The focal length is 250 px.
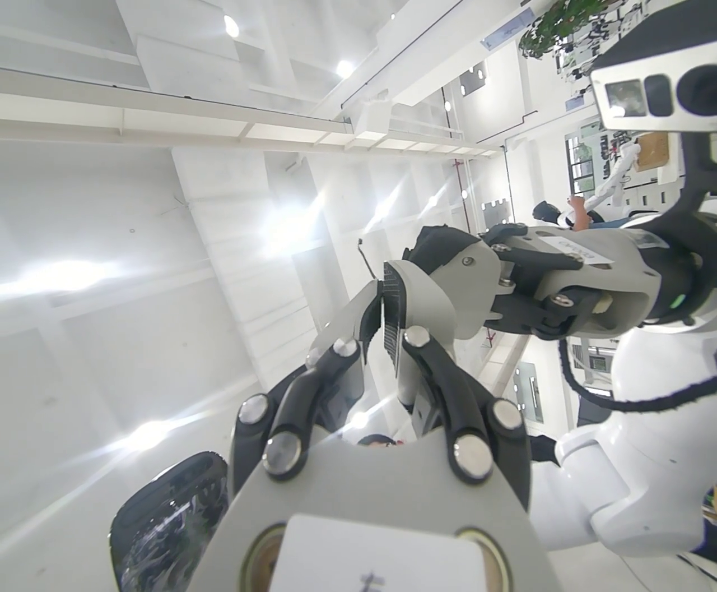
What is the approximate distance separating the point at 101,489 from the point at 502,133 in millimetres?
9504

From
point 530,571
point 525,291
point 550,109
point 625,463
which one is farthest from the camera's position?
point 550,109

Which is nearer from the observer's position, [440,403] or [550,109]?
[440,403]

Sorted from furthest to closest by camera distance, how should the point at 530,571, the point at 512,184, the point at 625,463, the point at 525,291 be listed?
the point at 512,184 → the point at 625,463 → the point at 525,291 → the point at 530,571

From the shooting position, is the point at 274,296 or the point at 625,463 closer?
the point at 625,463

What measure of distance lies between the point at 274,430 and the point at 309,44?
6.346m

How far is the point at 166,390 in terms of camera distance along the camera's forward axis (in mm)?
3539

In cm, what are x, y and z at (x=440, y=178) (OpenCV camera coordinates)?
(178.1, -289.2, 732.2)

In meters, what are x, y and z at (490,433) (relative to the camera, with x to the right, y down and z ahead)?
(0.029, 0.042, 0.066)

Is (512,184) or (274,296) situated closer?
(274,296)

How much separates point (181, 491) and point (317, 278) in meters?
4.730

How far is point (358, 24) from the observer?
5079mm

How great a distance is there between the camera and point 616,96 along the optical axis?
4.54 inches

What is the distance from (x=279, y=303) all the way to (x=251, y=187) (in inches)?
82.27

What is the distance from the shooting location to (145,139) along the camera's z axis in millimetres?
3442

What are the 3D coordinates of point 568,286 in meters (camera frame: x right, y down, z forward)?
(0.107, 0.006, 0.141)

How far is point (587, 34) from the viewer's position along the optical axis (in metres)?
4.508

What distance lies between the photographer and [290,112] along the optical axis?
446.0 cm

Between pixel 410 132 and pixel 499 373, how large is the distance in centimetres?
658.1

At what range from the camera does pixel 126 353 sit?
3277mm

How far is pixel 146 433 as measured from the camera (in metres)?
3.250

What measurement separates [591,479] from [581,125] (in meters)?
7.467

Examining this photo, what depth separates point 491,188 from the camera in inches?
285.81
